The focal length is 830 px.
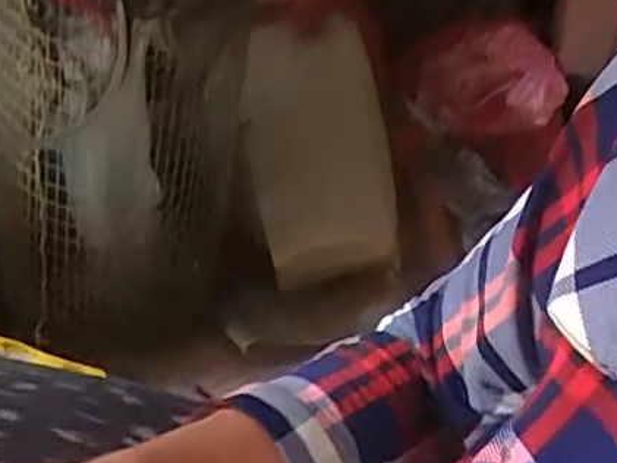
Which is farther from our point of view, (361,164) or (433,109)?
(433,109)

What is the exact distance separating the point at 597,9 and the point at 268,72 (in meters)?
0.667

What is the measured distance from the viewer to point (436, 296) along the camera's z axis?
16.01 inches

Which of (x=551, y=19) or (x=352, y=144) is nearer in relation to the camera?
(x=352, y=144)

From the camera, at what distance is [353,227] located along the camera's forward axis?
123.0 cm

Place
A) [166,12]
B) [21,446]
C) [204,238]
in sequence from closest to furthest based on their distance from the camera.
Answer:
[21,446], [166,12], [204,238]

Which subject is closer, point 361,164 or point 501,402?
point 501,402

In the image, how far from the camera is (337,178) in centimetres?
119.4

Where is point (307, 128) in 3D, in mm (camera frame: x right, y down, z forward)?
(-2, -139, 1110)

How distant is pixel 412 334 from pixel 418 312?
0.012 metres

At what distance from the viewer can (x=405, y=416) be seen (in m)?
0.403

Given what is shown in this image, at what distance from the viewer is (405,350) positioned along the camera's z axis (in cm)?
39.9

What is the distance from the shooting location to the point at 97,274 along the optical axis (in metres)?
0.943

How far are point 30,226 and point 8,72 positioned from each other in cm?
18.8

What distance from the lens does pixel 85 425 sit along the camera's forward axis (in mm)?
468

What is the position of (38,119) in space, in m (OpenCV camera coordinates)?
(-0.265, -0.110, 0.816)

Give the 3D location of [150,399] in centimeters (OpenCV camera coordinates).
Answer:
(-9.4, 9.9, 49.4)

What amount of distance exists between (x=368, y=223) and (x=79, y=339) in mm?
466

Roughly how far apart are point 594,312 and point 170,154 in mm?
640

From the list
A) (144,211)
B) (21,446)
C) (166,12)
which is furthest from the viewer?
(144,211)

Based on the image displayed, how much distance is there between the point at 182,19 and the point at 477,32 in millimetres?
804

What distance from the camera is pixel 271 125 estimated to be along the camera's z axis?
1032 millimetres

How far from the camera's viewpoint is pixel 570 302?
11.05 inches
